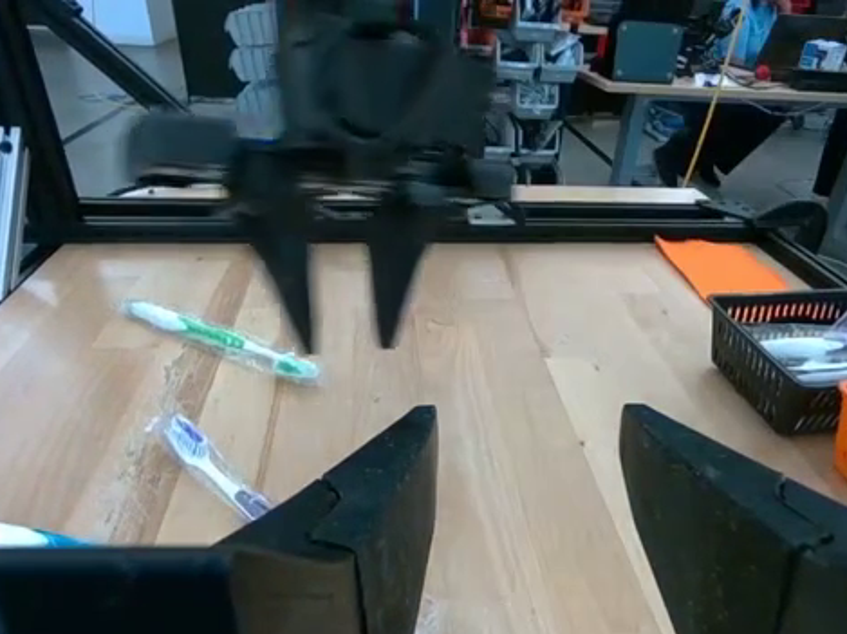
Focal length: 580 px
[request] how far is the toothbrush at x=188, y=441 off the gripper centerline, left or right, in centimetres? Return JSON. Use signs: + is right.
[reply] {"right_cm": -17.7}
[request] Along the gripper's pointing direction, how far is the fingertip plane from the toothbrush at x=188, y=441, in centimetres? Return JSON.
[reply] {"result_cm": 20.0}
